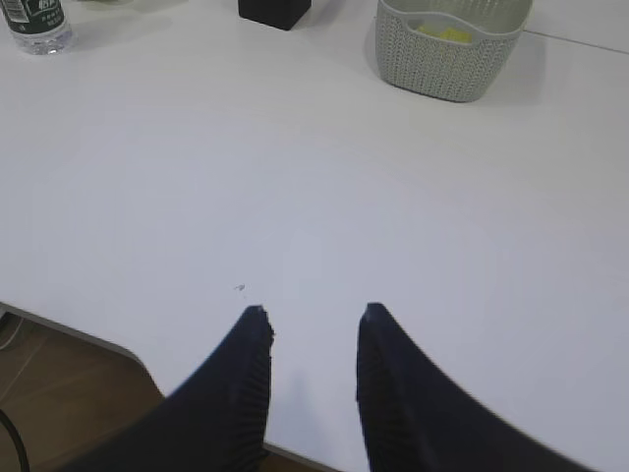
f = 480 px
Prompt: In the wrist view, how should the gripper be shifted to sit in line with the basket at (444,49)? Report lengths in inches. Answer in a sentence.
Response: You'd go 5.6 inches to the right and 1.0 inches up.

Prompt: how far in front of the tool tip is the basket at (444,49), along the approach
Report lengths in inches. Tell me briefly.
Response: 16.2 inches along the approach axis.

